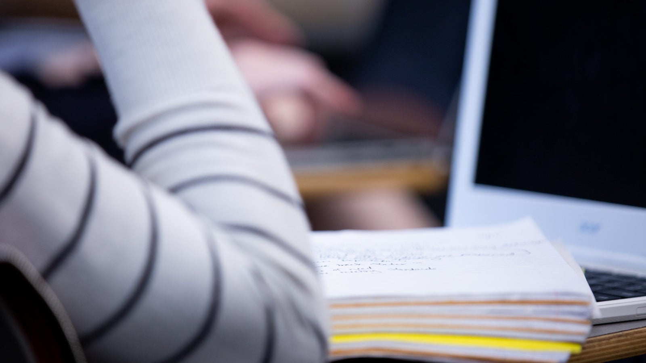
(1) What's the z-distance of the handwritten note from the camera?
Solution: 65.2cm.
